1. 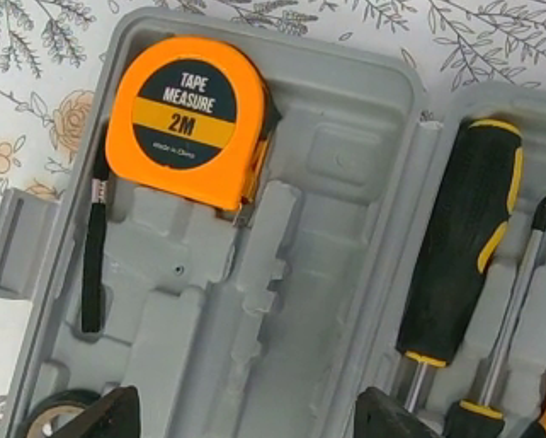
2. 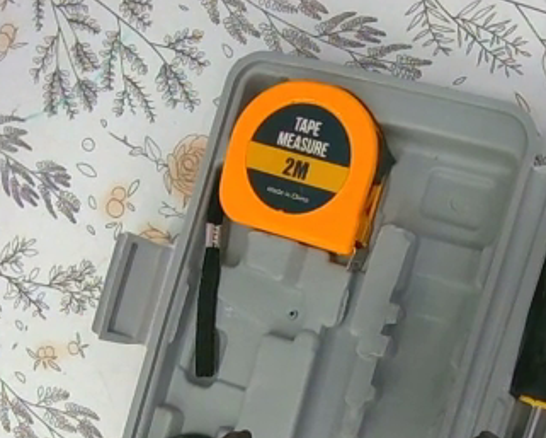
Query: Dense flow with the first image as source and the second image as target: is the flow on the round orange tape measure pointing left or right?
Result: right
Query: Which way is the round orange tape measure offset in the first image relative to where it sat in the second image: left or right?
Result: left
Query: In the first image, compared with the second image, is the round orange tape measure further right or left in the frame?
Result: left
